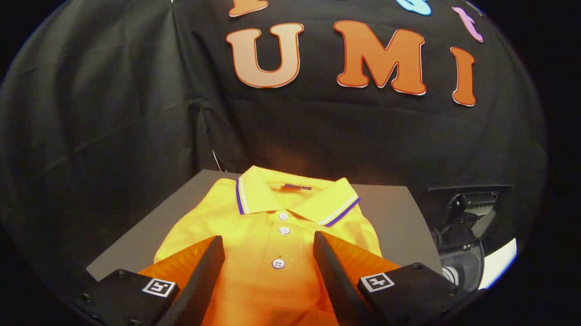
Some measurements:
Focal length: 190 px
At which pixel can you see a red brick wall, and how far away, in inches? No red brick wall in view, so I can't say.
